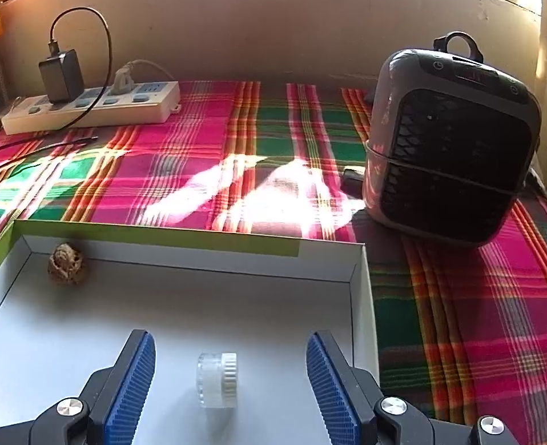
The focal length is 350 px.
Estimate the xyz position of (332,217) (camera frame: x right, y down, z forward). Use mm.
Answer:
(45, -4, 267)

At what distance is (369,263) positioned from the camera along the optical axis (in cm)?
23.4

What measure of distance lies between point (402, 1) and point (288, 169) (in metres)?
0.335

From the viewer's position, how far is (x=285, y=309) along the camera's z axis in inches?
7.95

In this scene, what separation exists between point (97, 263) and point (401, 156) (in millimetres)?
214

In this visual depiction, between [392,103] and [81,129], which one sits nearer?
[392,103]

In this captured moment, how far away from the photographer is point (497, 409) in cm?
15.6

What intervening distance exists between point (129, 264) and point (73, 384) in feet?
0.293

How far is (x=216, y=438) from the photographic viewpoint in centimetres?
14.5

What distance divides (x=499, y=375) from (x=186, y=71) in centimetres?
52.9

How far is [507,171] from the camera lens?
19.0 cm

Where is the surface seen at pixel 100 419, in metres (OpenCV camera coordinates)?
(-0.038, 0.045, 0.064)

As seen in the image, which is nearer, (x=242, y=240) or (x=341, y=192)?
(x=242, y=240)

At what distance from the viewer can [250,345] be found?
18.4 centimetres

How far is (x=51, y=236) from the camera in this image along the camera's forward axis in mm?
209

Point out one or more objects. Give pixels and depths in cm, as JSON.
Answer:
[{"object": "plain beige wall", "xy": [259, 20], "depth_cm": 44.3}]

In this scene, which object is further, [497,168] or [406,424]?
[497,168]

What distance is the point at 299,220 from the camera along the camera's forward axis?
262mm
